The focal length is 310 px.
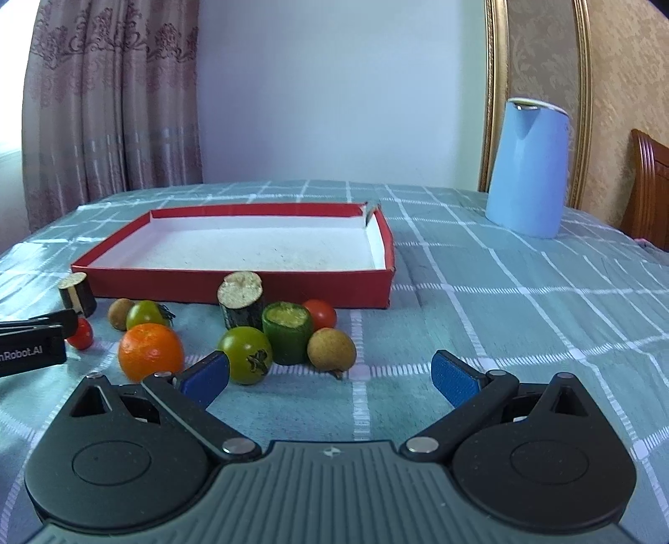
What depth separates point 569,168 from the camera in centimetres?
79.9

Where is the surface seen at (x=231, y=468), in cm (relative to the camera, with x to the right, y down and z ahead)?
(-1.8, 3.5, 4.9)

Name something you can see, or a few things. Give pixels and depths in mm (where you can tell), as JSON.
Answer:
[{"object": "wooden chair", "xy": [651, 192]}, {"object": "blue kettle", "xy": [528, 166], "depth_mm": 411}, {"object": "teal checked cloth", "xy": [501, 301], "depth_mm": 264}]

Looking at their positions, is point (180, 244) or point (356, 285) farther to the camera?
point (180, 244)

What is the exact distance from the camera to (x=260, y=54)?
1.033m

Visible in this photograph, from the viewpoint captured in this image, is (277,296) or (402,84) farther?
(402,84)

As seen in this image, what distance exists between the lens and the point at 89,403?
6.5 centimetres

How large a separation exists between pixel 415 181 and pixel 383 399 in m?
1.080

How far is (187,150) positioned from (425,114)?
1054 mm

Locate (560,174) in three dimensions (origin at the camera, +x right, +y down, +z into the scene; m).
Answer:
(0.381, -0.173, 0.395)

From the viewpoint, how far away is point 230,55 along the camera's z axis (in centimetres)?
105.8

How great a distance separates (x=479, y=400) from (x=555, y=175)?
0.504m

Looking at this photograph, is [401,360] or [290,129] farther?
[290,129]

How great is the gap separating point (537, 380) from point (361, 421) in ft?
0.414

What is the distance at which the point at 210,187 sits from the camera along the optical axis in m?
0.683

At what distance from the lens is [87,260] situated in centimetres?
26.4

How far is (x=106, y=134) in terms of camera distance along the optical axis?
2.538 feet

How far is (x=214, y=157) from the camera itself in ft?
4.291
